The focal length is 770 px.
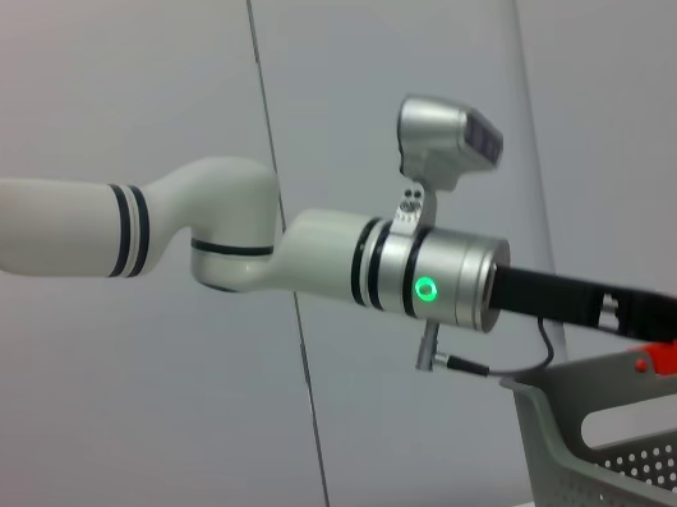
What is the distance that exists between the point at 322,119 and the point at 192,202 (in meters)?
0.410

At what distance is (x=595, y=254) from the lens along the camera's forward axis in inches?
32.87

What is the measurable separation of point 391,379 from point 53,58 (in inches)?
20.44

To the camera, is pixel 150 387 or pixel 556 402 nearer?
pixel 556 402

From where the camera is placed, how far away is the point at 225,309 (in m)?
0.873

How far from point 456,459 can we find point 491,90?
430 millimetres

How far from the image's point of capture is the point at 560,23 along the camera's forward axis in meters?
0.844

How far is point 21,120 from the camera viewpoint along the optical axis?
33.62 inches

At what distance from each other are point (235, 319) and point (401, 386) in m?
0.206

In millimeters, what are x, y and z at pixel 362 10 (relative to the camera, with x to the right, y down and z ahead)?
(27, -275, 889)

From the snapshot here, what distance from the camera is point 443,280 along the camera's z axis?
0.464 meters

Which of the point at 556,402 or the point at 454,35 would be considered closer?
the point at 556,402

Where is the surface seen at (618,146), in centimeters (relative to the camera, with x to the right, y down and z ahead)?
(28.2, -10.8, 78.8)

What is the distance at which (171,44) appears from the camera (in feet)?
2.852

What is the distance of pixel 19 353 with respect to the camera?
0.850 meters

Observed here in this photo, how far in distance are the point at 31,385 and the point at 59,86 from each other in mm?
329

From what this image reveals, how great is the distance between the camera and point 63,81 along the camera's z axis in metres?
0.858

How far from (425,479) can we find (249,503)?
0.204 meters

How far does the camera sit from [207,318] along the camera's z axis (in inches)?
34.30

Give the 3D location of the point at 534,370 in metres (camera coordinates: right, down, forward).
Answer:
(0.135, 0.081, 0.534)

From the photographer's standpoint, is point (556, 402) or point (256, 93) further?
point (256, 93)
